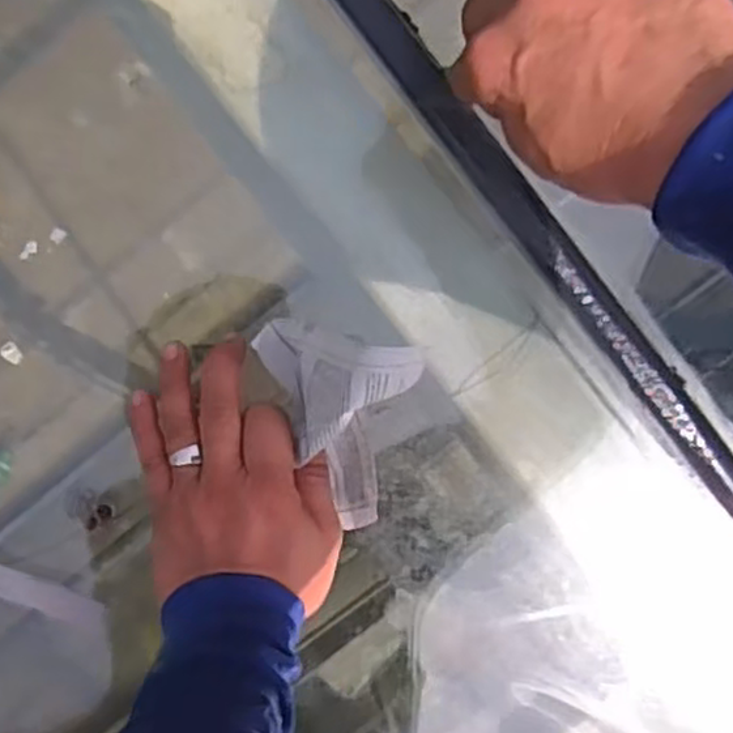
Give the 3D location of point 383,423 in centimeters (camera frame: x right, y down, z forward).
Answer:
(1.1, 6.9, 101.9)

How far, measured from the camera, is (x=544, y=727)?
1.044 meters

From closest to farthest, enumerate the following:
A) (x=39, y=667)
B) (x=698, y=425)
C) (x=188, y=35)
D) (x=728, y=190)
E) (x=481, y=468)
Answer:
(x=728, y=190) < (x=698, y=425) < (x=188, y=35) < (x=481, y=468) < (x=39, y=667)

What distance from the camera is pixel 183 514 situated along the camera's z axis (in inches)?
17.40

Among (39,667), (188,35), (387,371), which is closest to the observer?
(387,371)

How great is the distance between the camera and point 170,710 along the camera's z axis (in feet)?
1.158

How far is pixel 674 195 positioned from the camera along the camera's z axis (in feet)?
1.067

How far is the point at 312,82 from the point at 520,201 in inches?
13.22

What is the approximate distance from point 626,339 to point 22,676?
1.156 metres

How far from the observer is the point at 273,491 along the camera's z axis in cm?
44.1

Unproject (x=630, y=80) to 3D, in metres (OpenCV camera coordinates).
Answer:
(0.084, -0.095, 0.338)

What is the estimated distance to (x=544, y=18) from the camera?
35.1 cm

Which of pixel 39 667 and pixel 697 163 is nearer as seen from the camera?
pixel 697 163

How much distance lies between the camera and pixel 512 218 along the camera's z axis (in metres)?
0.509

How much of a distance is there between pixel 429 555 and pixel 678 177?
0.836 feet

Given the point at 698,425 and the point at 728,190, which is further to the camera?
the point at 698,425

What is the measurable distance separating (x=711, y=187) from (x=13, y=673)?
4.265 ft

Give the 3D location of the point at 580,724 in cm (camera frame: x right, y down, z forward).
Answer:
(23.4, 41.3, 104.7)

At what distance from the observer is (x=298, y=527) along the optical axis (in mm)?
444

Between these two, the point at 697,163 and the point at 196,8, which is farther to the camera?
the point at 196,8

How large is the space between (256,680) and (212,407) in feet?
0.455

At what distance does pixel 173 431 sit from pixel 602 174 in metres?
0.232

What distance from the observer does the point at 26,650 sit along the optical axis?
1.304 m
